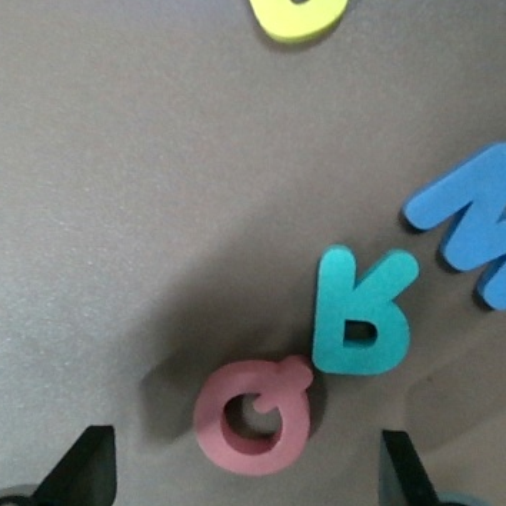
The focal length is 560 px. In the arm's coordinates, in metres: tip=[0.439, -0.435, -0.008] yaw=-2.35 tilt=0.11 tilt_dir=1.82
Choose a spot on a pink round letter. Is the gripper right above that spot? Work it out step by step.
Pink round letter: at (252, 413)
Spot straight below the gripper: (247, 465)
Offset right in the image: about 0.002 m
Offset up in the image: about 0.016 m
Image right, in the arm's axes = (cos(yaw), sin(yaw)) = (cos(-2.35), sin(-2.35)) = (-0.703, -0.711)
Image up, in the arm's axes = (-sin(yaw), cos(yaw)) = (0.711, -0.703)
Move = offset right * image right + offset up * image up = 0.002 * (-0.703, -0.711) + 0.016 * (0.711, -0.703) = (0.010, -0.013) m
Target = tip + move = (0.439, -0.435) + (0.010, -0.013) = (0.449, -0.448) m
Length of the move = sqrt(0.010^2 + (-0.013)^2) = 0.016 m
Lined up (within 0.02 m)? 0.016 < 0.02, so yes
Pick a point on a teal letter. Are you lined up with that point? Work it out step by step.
Teal letter: at (360, 315)
Spot straight below the gripper: (247, 465)
Offset right in the image: about 0.034 m
Offset up in the image: about 0.049 m
Image right, in the arm's axes = (cos(yaw), sin(yaw)) = (cos(-2.35), sin(-2.35)) = (-0.703, -0.711)
Image up, in the arm's axes = (-sin(yaw), cos(yaw)) = (0.711, -0.703)
Move = offset right * image right + offset up * image up = 0.034 * (-0.703, -0.711) + 0.049 * (0.711, -0.703) = (0.011, -0.059) m
Target = tip + move = (0.439, -0.435) + (0.011, -0.059) = (0.450, -0.494) m
Length of the move = sqrt(0.011^2 + (-0.059)^2) = 0.060 m
Lined up (within 0.02 m)? 0.060 >= 0.02, so no
